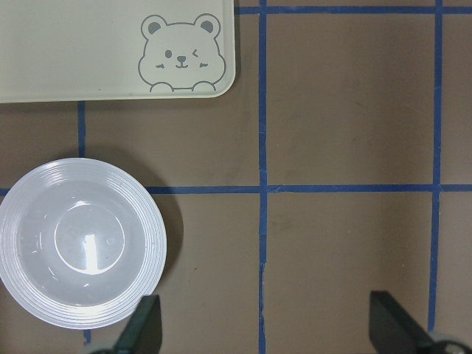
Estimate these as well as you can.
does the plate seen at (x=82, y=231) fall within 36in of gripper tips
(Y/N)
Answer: Y
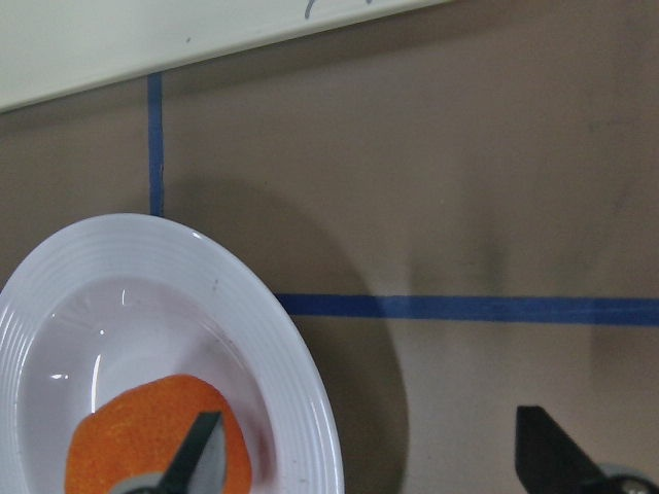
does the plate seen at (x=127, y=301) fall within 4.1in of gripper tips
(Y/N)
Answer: N
